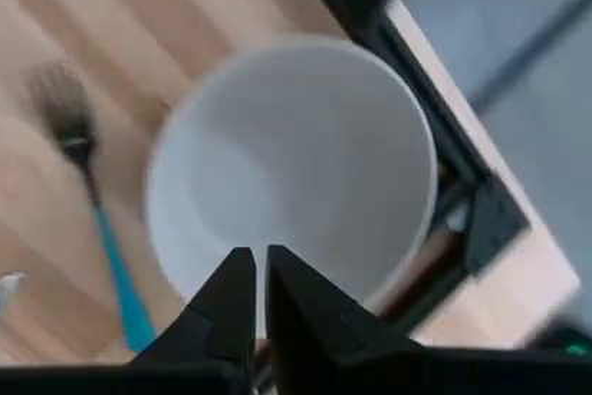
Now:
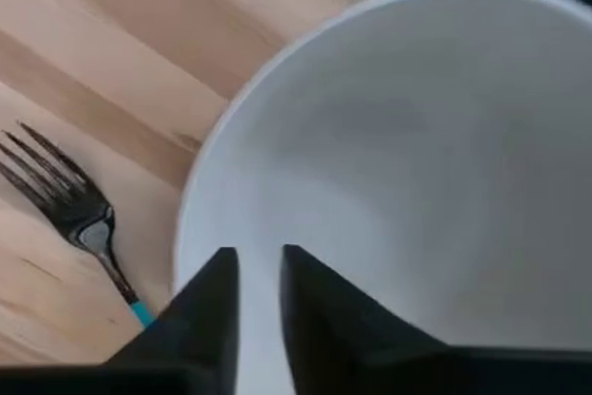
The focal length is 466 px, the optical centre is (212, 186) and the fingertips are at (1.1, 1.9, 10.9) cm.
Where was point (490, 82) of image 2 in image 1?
[346, 104]
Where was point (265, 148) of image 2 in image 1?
[211, 125]
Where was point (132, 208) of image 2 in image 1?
[112, 142]
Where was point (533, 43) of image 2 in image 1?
[369, 86]
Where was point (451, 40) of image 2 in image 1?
[328, 73]
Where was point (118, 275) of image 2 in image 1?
[90, 187]
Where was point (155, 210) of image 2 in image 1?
[128, 147]
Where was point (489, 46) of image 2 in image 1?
[347, 82]
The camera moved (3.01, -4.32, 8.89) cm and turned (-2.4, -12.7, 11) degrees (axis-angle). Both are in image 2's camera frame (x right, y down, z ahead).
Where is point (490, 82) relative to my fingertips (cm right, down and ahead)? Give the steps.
Match in image 1: (346, 104)
Lens distortion: small
Without the rotation = (346, 104) rotated by (2.4, 12.7, -11) degrees = (446, 38)
Shift in x = 446 − 490 = -44 px
Pixels from centre = 446 − 212 = 234 px
Depth = (focal length × move right − pixels from centre × move ahead) / shift = (466 × 3.01 − 234 × 8.89) / (-44) = (1402.66 − 2080.26) / (-44) = -677.6 / (-44) = 15.4 cm
Right of the camera = (x − centre x) × depth / focal length = (490 − 212) × 15.4 / 466 = 9.2 cm
Down from the camera = (y − centre y) × depth / focal length = (82 − 186) × 15.4 / 466 = -3.4 cm
Offset = (right, down, depth) − fingertips = (9.2, -3.4, 15.4) − (1.1, 1.9, 10.9) = (8.1, -5.3, 4.5) cm
Between the fingers? no
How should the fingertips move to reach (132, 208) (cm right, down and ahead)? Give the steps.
Match in image 1: (112, 142)
Lens distortion: small
Without the rotation = (112, 142) rotated by (2.4, 12.7, -11) degrees = (208, 133)
Shift in x = 208 − 132 = 76 px
Pixels from centre = 208 − 212 = -4 px
Depth = (focal length × move right − pixels from centre × move ahead) / shift = (466 × 3.01 − (-4) × 8.89) / 76 = (1402.66 − (-35.56)) / 76 = 1438.22 / 76 = 18.9 cm
Right of the camera = (x − centre x) × depth / focal length = (132 − 212) × 18.9 / 466 = -3.2 cm
Down from the camera = (y − centre y) × depth / focal length = (208 − 186) × 18.9 / 466 = 0.9 cm
Offset = (right, down, depth) − fingertips = (-3.2, 0.9, 18.9) − (1.1, 1.9, 10.9) = (-4.3, -1.0, 8.0) cm
Between the fingers? no
